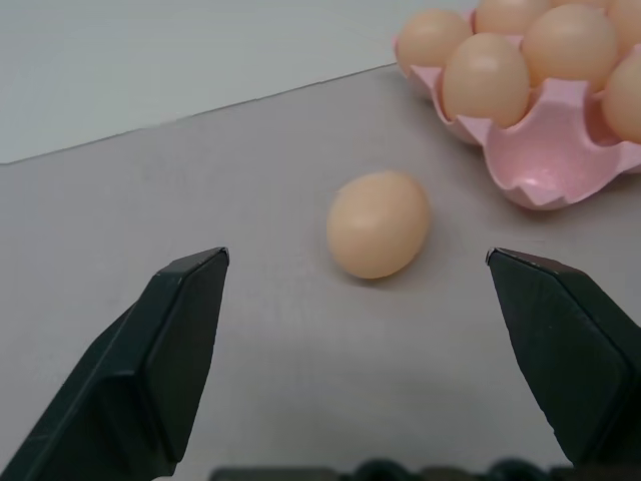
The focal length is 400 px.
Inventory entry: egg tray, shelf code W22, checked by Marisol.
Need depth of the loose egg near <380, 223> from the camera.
14.7 centimetres.
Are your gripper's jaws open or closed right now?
They are open, with a wide gap between them.
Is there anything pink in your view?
Yes, the egg holder.
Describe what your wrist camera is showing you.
Two dark gripper jaws reach in from the lower left and lower right over a plain grey surface. A single light-brown egg sits on the surface between and beyond them. At the upper right, a pink holder carries several more eggs and has an empty cup at its near edge.
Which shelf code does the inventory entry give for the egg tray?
The entry gives shelf code W22.
